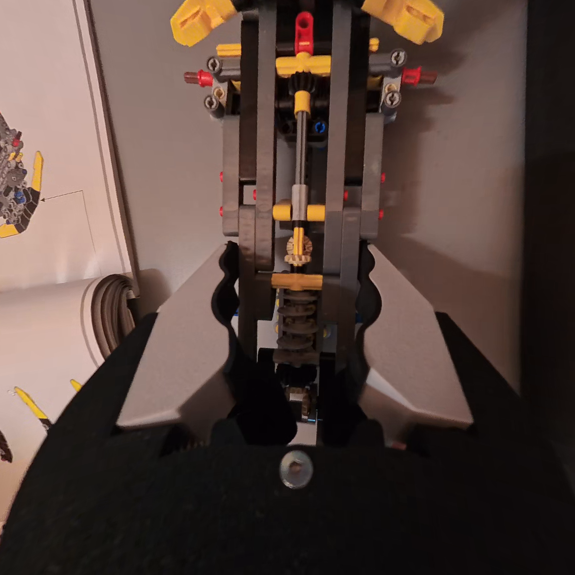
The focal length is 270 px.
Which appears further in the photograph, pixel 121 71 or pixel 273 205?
pixel 121 71

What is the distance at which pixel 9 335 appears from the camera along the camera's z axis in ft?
0.578

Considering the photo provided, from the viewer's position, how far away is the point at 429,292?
0.513ft

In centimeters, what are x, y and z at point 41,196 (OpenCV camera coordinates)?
(-17.2, -6.5, 20.1)

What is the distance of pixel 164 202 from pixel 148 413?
158 mm

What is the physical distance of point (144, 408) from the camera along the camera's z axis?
0.216 feet

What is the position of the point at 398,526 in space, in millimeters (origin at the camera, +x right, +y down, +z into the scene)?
(18, 37, 43)

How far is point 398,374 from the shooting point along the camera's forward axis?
0.070 metres

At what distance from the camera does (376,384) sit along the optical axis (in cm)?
6.8

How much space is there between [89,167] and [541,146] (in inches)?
10.62

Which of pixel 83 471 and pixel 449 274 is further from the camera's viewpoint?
pixel 449 274

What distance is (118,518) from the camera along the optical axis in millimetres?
47

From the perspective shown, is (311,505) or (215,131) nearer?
(311,505)

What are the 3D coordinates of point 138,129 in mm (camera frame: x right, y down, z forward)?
(-99, -106, 186)

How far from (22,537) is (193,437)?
0.029 m

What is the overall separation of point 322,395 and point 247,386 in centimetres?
3.6

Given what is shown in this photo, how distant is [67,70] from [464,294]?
0.297m

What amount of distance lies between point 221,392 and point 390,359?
4.5 cm

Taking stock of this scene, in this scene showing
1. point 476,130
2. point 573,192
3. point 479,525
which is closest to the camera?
point 479,525

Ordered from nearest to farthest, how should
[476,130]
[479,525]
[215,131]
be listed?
[479,525]
[476,130]
[215,131]

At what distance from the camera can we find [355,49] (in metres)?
0.112

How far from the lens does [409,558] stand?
1.59 inches

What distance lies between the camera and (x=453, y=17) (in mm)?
141
